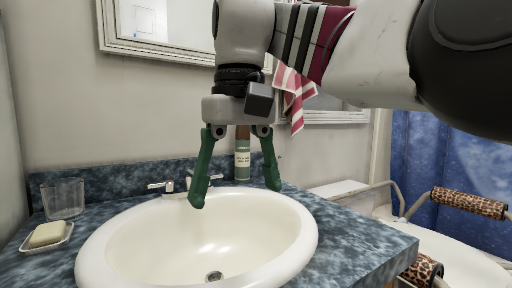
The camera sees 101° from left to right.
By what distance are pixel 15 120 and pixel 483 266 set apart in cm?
142.6

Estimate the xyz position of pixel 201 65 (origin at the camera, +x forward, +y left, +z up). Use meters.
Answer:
(0.738, 0.188, 0.271)

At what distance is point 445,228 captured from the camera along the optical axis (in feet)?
3.795

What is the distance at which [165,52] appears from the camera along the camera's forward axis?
0.668 m

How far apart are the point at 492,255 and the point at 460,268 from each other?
55.1 cm

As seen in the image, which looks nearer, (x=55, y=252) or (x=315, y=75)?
(x=315, y=75)

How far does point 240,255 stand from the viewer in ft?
1.968

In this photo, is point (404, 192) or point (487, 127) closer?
point (487, 127)

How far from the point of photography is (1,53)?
48.3cm

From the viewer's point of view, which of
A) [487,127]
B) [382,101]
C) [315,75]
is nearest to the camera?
[487,127]

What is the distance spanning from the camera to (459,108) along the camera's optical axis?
0.268ft

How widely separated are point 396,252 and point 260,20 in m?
0.481

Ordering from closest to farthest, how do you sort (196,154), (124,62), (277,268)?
1. (277,268)
2. (124,62)
3. (196,154)

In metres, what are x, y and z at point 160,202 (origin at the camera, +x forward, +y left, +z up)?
(0.595, 0.265, -0.163)

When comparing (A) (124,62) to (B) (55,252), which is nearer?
(B) (55,252)

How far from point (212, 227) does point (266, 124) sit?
47.7cm

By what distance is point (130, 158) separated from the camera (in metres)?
0.671

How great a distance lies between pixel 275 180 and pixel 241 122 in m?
0.105

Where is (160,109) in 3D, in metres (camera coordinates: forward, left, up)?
(0.699, 0.312, 0.113)

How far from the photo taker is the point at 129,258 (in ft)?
1.498

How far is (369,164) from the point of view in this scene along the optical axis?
1.409 metres

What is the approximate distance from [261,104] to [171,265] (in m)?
0.530

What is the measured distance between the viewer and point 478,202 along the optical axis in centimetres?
89.4
